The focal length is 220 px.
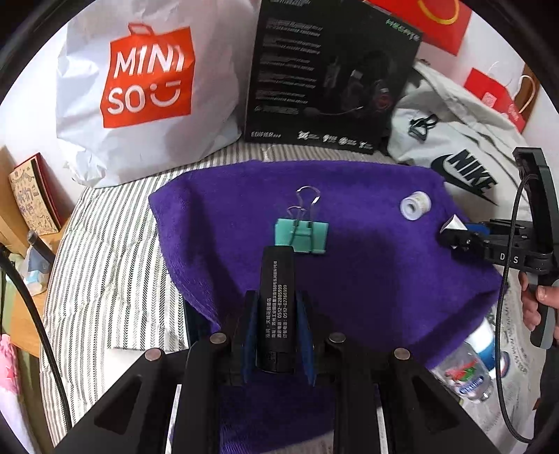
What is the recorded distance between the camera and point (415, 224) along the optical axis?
0.222m

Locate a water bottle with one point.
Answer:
(467, 370)

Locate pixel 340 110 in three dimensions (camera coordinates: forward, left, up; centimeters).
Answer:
(24.0, -8.6, 17.7)

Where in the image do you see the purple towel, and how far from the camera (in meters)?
[367,279], 0.171 meters

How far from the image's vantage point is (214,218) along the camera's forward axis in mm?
175

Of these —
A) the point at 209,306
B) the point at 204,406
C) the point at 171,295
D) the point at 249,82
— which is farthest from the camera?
the point at 249,82

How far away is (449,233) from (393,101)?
19.8 centimetres

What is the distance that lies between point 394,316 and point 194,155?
0.260 meters

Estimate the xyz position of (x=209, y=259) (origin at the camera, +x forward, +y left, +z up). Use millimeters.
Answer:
(150, 48, -13)

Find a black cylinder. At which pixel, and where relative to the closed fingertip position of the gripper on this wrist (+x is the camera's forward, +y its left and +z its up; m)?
(276, 297), offset (-0.014, 0.000, 0.004)

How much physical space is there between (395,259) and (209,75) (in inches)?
9.60

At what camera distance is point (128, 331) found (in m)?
0.124

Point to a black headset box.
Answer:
[328,72]

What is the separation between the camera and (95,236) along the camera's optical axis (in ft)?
0.531

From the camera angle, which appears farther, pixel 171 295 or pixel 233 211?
pixel 233 211

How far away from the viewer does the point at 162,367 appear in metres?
0.061

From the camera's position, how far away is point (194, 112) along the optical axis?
0.160 meters

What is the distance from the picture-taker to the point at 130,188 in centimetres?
20.1

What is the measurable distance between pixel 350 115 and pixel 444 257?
0.730ft

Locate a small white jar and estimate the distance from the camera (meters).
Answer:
(414,205), 0.210 meters

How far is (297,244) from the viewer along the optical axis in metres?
0.172

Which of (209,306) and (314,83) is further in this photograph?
(314,83)

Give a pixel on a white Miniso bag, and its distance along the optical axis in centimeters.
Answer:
(147,87), 11.2 centimeters
